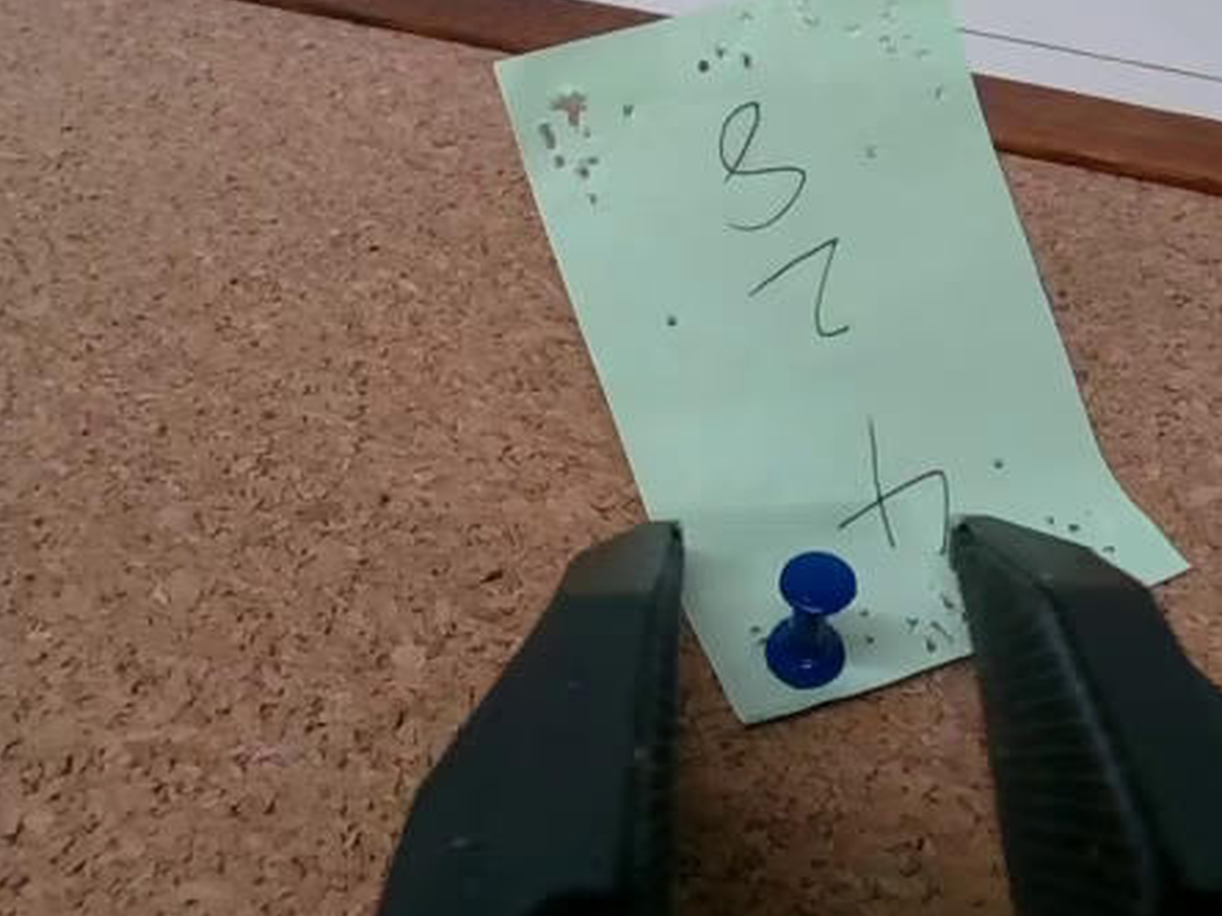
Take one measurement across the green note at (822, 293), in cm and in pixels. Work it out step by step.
Physical size ≈ 7.5 cm
Edges: (714, 8), (961, 655)
Apparent size = √((961 - 714)² + (655 - 8)²) = 693 px
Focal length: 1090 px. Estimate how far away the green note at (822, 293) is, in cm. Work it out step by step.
Depth = focal length · physical size / apparent size = 1090 · 7.5 / 693 = 11.8 cm
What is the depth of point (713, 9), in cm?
12.0
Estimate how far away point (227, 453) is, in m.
0.122
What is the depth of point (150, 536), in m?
0.115
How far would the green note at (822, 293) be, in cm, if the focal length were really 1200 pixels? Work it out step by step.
Depth = focal length · physical size / apparent size = 1200 · 7.5 / 693 = 13.0 cm
